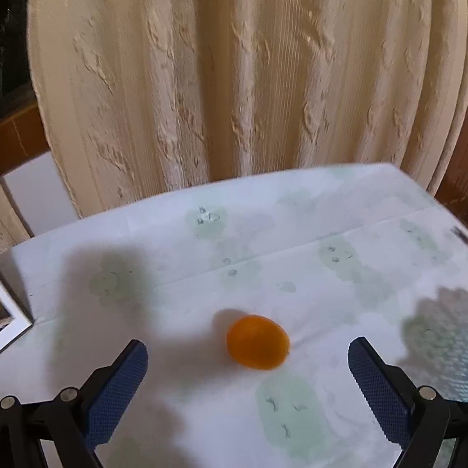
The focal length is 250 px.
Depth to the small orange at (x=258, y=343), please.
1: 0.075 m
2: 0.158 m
2: 0.158 m
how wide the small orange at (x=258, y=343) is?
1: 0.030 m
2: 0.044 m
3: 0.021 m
2: 0.044 m
